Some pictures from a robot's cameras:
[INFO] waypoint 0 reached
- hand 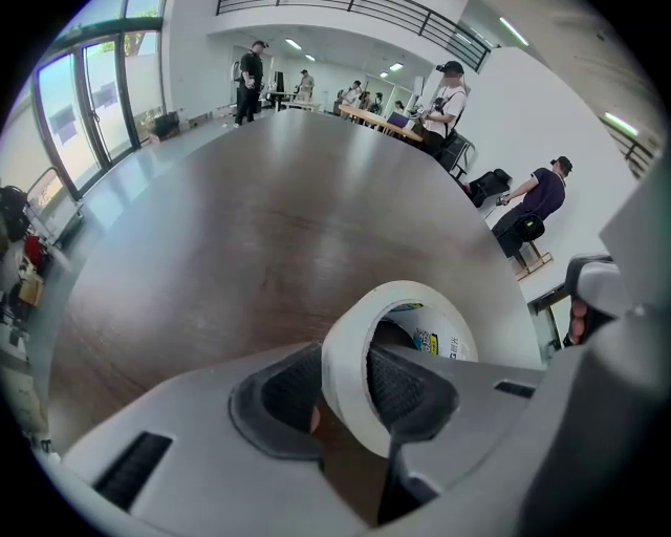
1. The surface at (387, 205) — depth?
about 0.269 m
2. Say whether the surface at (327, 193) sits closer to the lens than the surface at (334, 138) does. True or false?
true
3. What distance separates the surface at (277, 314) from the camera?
about 0.132 m
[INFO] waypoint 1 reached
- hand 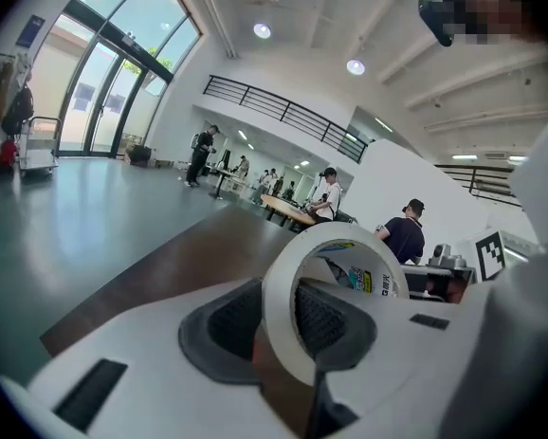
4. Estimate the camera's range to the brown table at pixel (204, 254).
about 0.495 m
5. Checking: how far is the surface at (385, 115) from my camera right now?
about 3.872 m
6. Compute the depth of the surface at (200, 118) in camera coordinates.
about 4.625 m
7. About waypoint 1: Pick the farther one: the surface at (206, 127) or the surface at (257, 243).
the surface at (206, 127)
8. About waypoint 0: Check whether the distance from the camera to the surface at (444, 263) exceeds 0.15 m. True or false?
true
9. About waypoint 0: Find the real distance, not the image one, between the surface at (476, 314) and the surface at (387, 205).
about 0.237 m
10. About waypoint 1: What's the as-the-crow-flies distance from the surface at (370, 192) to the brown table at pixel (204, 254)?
about 4.303 m
